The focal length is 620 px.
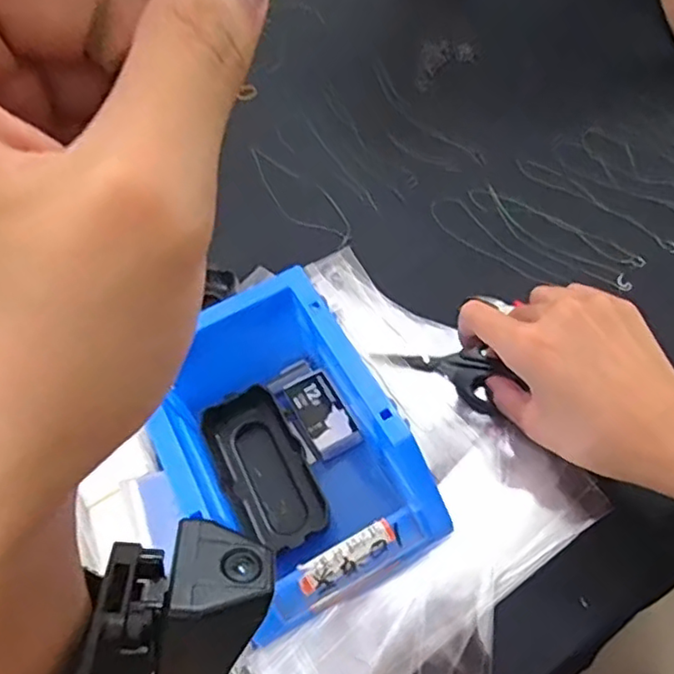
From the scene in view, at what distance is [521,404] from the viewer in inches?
14.67

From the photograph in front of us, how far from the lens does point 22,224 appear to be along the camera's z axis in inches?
3.97

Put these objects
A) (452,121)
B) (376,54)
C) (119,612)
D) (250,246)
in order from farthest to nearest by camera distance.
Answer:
(376,54) > (452,121) > (250,246) > (119,612)

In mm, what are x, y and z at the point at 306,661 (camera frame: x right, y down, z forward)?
(-17, 178, 330)

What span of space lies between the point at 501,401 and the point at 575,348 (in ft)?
0.27

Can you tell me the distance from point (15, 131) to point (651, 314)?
0.46 meters

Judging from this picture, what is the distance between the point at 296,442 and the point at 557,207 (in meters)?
0.30

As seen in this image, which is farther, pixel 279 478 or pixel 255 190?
pixel 255 190

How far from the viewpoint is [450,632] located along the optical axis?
343 millimetres

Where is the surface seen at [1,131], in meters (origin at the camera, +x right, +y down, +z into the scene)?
(-0.054, -0.033, 0.110)

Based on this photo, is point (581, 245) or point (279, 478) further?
point (581, 245)

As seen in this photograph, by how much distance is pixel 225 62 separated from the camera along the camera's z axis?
0.12 meters

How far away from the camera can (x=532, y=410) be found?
14.04 inches

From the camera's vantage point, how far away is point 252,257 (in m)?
0.54

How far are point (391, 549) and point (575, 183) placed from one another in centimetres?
36.7

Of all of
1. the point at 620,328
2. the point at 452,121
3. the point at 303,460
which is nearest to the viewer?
the point at 620,328

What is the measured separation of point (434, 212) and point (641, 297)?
0.18 metres

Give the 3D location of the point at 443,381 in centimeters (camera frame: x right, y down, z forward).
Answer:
(7.7, 3.2, 43.8)

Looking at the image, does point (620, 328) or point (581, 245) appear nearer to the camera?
point (620, 328)

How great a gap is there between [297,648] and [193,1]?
0.32 meters

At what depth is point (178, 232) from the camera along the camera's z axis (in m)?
0.11

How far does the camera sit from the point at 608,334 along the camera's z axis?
1.060ft

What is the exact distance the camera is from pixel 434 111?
0.62m
